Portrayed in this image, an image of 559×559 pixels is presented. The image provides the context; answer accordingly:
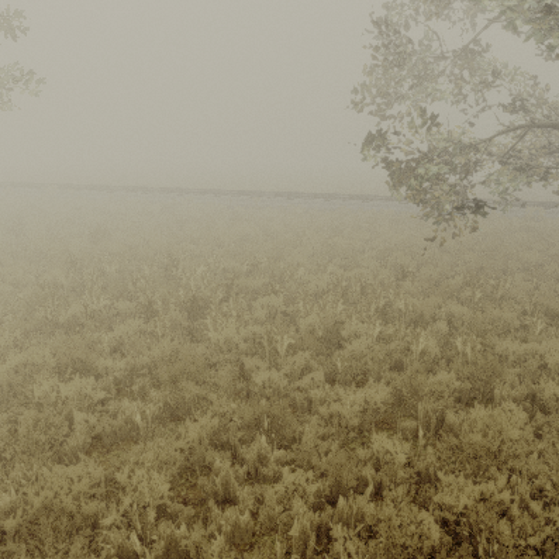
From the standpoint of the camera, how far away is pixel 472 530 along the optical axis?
14.3ft

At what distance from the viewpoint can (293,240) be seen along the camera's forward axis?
15.2 m

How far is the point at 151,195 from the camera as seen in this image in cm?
2692

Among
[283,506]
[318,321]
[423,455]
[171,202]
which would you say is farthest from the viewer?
[171,202]

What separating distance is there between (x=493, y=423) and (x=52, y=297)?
824cm

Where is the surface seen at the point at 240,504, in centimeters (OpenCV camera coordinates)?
(-33, 213, 477)

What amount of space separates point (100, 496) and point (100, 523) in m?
0.89

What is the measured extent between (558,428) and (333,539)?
3.17m

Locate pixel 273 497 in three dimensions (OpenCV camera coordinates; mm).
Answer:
(-9, 2078, 4741)

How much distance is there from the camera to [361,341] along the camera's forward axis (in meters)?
7.50

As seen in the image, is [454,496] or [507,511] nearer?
[454,496]

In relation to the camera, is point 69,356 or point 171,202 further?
point 171,202

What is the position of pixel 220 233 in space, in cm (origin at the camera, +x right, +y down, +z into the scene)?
(-206, -179, 1681)

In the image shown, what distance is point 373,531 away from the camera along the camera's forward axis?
4069 millimetres

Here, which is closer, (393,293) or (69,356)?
(69,356)

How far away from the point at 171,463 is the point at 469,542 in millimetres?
3033

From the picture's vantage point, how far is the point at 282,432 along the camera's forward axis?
5.94m

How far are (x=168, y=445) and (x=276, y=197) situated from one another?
21444mm

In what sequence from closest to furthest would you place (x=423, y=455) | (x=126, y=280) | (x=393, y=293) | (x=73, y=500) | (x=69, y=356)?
(x=73, y=500), (x=423, y=455), (x=69, y=356), (x=393, y=293), (x=126, y=280)

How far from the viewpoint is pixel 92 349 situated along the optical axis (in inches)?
303

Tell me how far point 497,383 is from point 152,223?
1594 centimetres

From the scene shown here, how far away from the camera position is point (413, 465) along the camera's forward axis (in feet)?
17.3
